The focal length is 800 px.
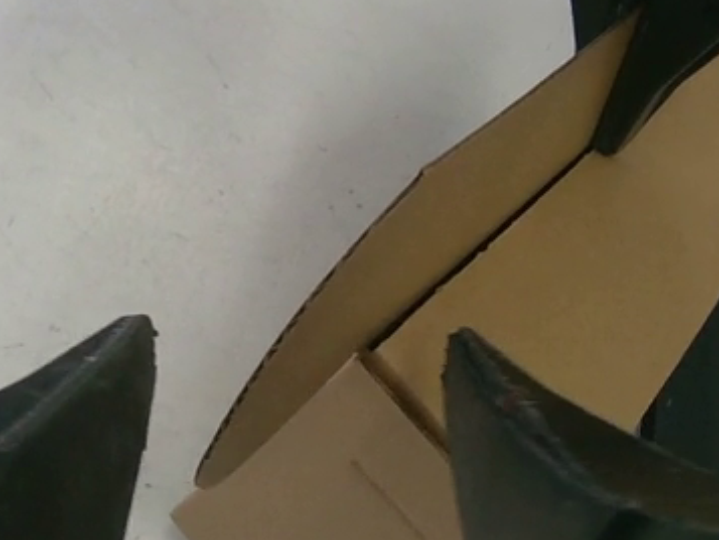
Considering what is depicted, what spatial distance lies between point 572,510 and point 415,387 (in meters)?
0.10

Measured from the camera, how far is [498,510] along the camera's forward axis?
0.10m

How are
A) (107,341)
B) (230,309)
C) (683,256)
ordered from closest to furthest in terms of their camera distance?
(107,341), (683,256), (230,309)

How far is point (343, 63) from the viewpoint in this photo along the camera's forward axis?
49.5cm

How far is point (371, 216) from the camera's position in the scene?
1.506ft

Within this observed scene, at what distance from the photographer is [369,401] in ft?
0.58

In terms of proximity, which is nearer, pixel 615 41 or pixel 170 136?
pixel 615 41

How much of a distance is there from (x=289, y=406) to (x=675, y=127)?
0.17m

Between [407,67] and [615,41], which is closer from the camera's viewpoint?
[615,41]

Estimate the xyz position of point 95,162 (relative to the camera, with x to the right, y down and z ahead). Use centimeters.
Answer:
(-13.8, -5.6, 40.7)

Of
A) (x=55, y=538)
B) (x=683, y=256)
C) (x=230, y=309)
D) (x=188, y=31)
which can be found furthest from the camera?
(x=188, y=31)

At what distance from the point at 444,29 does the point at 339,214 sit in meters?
0.17

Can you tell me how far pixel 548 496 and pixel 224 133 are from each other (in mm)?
389

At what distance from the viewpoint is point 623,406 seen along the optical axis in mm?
207

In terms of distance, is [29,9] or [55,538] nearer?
[55,538]

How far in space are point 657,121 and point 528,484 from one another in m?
0.21

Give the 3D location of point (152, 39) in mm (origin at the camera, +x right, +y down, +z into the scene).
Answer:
(-120, -133, 449)

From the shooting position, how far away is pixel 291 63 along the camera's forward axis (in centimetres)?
47.9

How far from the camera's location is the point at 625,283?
0.753 feet

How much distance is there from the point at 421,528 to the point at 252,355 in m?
0.22

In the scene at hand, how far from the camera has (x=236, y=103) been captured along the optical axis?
0.45m

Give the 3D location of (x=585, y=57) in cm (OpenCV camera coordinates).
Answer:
(5.8, -5.5, 20.7)

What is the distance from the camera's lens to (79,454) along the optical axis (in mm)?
104
